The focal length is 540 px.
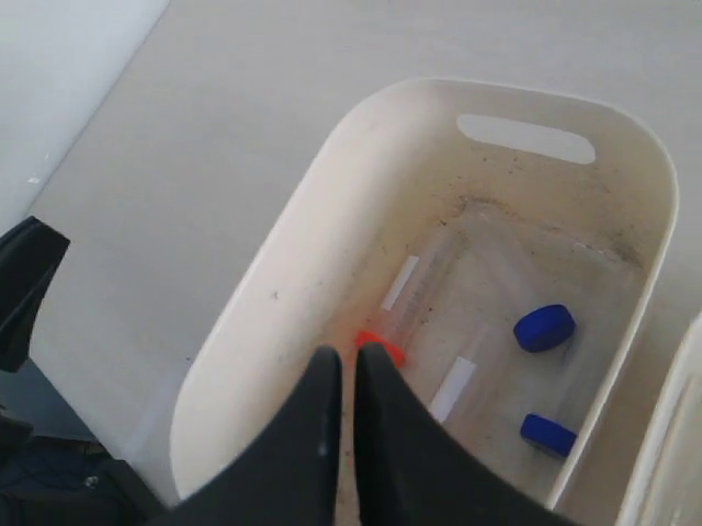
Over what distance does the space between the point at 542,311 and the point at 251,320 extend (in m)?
0.179

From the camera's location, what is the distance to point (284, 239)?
11.86 inches

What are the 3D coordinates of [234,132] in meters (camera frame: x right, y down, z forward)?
(-0.124, -0.116, 0.585)

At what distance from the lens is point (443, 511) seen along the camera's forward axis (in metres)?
0.062

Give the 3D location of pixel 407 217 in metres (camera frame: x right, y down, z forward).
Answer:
(0.040, -0.015, 0.376)

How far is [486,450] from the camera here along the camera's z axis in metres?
0.334

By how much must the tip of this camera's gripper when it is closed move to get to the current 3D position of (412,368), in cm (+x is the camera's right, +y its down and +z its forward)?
(4.5, 5.8, 25.7)

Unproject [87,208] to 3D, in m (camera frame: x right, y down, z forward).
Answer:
(-0.317, -0.037, 0.659)

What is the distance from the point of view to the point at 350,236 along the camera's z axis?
34.2 cm

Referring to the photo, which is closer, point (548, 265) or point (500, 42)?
point (548, 265)

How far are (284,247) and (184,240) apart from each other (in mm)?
278

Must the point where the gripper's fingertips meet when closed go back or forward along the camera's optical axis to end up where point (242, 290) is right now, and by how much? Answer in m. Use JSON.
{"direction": "forward", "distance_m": 0.169}

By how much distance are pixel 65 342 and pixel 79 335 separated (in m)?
0.020

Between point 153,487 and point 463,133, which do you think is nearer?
point 463,133

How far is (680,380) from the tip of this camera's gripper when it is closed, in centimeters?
14.3

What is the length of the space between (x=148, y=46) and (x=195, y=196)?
317mm

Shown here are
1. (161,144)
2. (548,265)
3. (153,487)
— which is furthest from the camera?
(161,144)

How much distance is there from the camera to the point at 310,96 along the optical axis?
1.794ft

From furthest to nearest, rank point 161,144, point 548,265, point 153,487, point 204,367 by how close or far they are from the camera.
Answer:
point 161,144 > point 153,487 > point 548,265 > point 204,367

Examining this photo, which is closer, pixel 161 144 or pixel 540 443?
pixel 540 443

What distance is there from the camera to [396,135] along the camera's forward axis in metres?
0.315

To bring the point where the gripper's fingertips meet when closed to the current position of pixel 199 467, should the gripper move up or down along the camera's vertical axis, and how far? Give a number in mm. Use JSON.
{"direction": "down", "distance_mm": 84}

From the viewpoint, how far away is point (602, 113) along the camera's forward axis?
0.228 metres

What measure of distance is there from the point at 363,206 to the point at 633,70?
0.233 metres

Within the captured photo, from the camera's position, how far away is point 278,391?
1.096 feet

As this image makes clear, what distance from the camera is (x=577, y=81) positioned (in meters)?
0.416

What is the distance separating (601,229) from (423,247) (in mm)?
126
